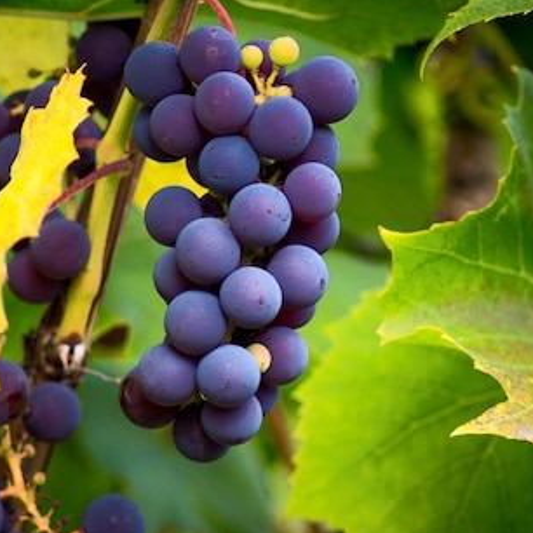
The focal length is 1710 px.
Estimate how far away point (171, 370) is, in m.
0.348
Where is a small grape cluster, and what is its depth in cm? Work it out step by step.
Position in the image: (236, 225)
Edges: (211, 458), (256, 40)
Apparent size = √((256 − 211)² + (458 − 40)²) = 420 px
Real size ≈ 8.7 cm
Distance from the camera = focal length × real size / apparent size = 1710 × 8.7 / 420 = 35.4 cm
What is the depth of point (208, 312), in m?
0.345
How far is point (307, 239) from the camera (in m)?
0.359
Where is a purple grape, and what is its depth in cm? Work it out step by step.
Position in the image: (324, 87)
Edges: (293, 70), (354, 108)
Apparent size = √((354 − 293)² + (108 − 70)²) = 72 px
Real size ≈ 1.5 cm
Distance from the camera = focal length × real size / apparent size = 1710 × 1.5 / 72 = 35.6 cm
